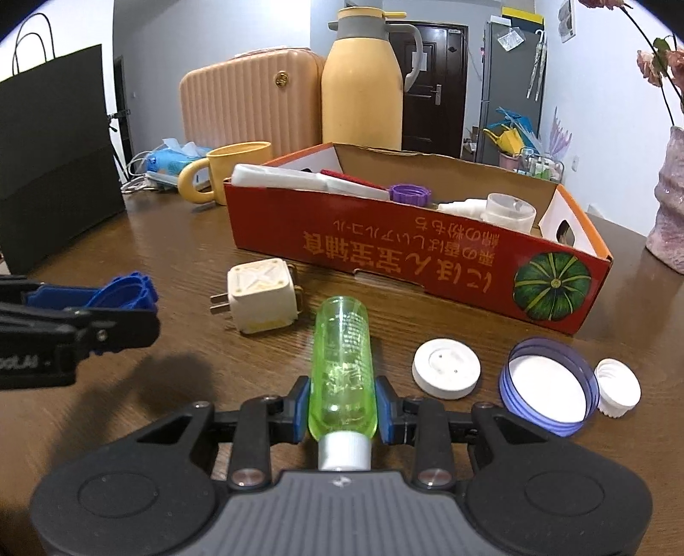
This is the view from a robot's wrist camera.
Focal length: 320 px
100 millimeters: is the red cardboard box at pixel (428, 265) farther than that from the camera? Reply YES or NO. YES
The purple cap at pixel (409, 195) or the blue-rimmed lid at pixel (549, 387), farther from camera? the purple cap
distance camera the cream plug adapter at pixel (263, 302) 19.5 centimeters
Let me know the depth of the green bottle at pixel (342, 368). 13.0 centimeters
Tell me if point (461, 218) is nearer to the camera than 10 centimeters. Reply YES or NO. NO
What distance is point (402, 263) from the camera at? 23.4 centimeters
